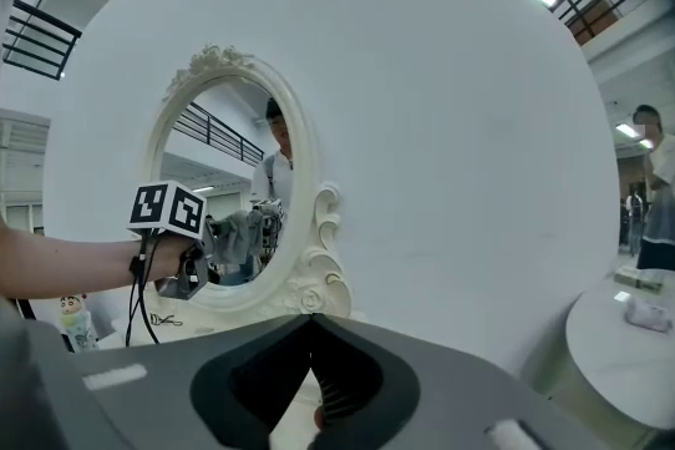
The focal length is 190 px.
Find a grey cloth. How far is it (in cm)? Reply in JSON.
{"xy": [237, 242], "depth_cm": 36.0}
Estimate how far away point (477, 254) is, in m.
0.349
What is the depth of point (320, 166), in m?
0.371
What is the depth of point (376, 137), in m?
0.354
